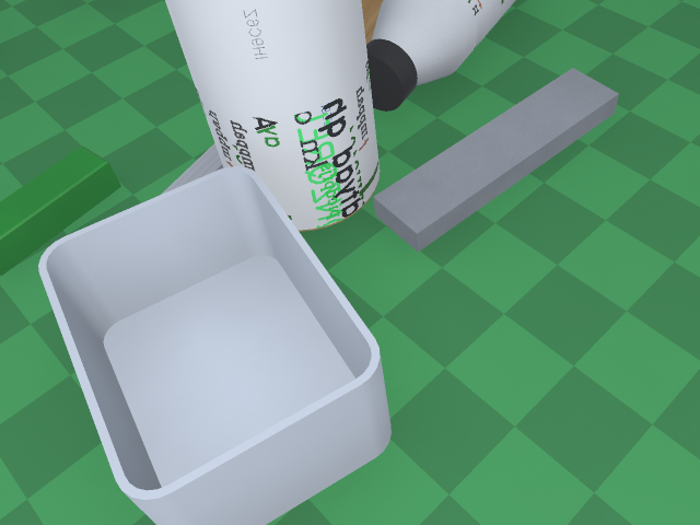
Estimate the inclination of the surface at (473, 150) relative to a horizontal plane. 0 degrees
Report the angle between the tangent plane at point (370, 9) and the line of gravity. 0 degrees
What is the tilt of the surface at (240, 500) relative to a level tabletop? 90 degrees
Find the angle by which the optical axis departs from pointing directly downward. 39 degrees
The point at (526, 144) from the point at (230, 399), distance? 164 millimetres
